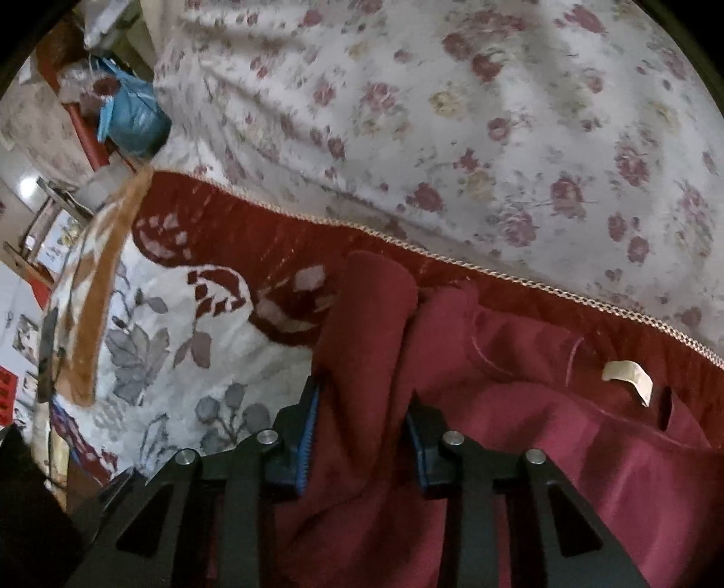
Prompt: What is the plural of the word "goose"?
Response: Geese

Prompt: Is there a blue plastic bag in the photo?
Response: Yes, there is.

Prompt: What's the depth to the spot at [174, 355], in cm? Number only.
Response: 27.2

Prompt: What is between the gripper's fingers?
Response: A fold of maroon fabric

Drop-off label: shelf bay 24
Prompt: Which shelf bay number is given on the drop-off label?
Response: The label gives shelf bay 24.

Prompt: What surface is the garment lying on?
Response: It is lying on a bed with a patterned blanket and a flowered sheet.

